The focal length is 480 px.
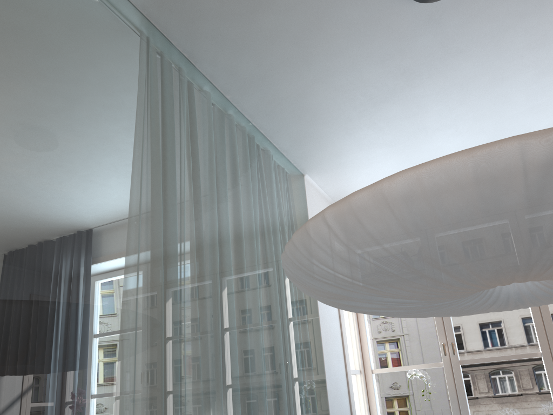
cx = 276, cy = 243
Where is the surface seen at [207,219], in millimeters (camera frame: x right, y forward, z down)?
(-312, 2161, -108)

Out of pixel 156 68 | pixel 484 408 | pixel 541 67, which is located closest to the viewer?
pixel 156 68

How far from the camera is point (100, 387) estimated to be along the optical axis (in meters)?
1.40

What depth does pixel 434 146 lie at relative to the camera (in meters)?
3.33

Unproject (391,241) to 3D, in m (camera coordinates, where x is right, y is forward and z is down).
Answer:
(0.27, 1.13, 0.00)

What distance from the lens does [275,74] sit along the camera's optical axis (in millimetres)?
2466

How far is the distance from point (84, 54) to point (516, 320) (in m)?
59.1

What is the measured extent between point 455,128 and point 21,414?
9.50 feet

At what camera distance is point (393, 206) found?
1060 mm

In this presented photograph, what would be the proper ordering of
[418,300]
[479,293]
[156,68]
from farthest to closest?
[156,68]
[479,293]
[418,300]

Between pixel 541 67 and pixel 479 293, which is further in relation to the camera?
pixel 541 67

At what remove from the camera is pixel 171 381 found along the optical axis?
1699mm

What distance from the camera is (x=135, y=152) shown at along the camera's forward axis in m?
1.79

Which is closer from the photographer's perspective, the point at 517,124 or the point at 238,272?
the point at 238,272

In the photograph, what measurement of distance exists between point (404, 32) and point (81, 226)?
5.64 ft

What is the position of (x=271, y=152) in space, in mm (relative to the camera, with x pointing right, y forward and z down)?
(-30, 3072, -584)

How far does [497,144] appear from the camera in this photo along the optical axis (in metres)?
0.94

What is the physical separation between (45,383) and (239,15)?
5.41 ft

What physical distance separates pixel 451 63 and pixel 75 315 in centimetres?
219

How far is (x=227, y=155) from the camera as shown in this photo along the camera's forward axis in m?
2.48

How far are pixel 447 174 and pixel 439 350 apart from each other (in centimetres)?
6032

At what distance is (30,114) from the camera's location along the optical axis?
4.51ft

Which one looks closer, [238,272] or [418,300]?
[418,300]
